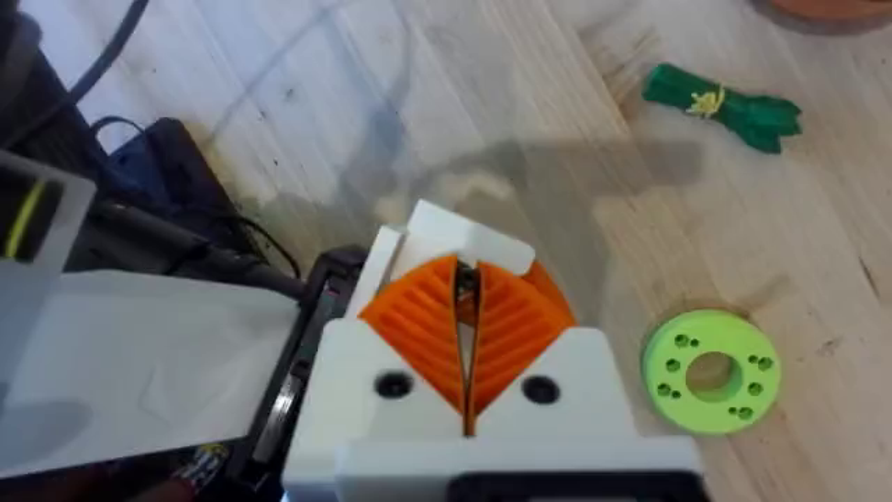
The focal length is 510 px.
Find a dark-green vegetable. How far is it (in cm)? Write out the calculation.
Pixel: (724, 103)
Opposite edges: (644, 86), (799, 133)
Span in pixels = √((799 − 644)² + (133 − 86)²) = 162 px
Real span ≈ 9.8 cm
Distance = focal length × real span ÷ span in pixels = 510 × 9.8 ÷ 162 = 30.9 cm
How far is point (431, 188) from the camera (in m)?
0.376
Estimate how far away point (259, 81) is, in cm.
38.0
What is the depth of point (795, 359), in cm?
36.7
